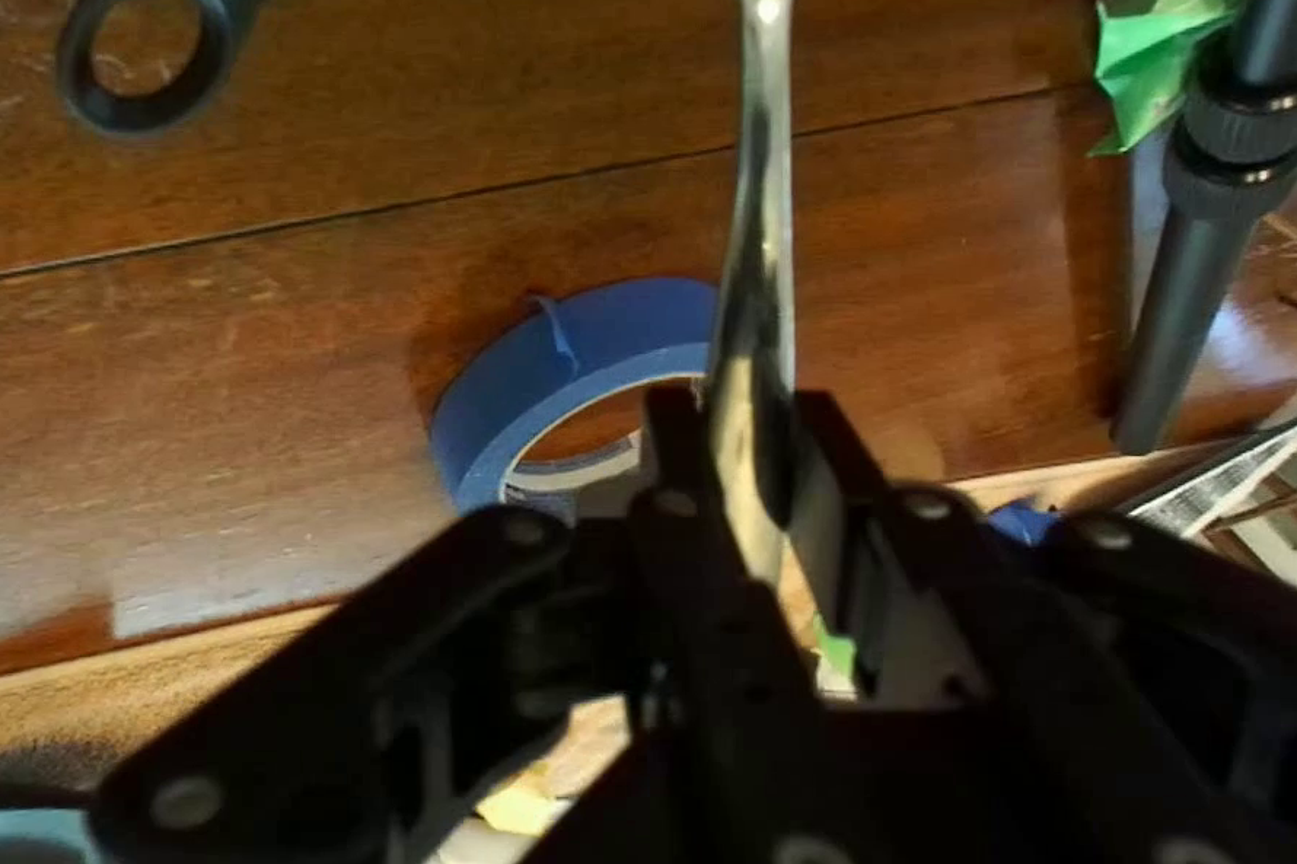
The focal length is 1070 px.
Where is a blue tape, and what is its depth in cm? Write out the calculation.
Position in the image: (614, 340)
Endpoints: (453, 498), (702, 283)
Apparent size = √((702 − 453)² + (498 − 283)²) = 329 px
Actual size ≈ 9.6 cm
Distance = focal length × actual size / apparent size = 1070 × 9.6 / 329 = 31.2 cm
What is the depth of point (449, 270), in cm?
27.3
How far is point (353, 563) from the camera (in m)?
0.377
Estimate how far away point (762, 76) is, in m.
0.158
